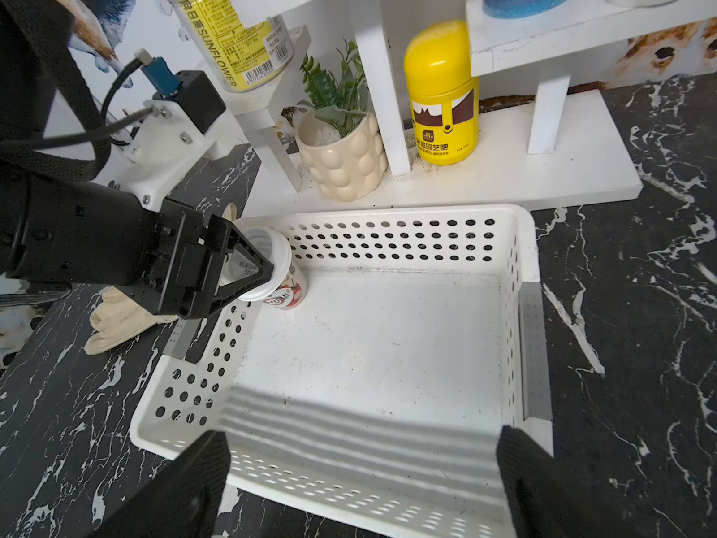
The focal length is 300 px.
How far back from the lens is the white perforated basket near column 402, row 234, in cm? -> 29.1 cm.
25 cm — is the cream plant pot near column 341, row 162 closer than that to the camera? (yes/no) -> No.
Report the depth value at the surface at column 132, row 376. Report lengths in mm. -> 381 mm.
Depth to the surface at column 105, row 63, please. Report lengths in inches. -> 22.1 in.
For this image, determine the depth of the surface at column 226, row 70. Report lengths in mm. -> 286 mm.
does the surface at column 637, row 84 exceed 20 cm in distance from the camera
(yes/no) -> Yes.
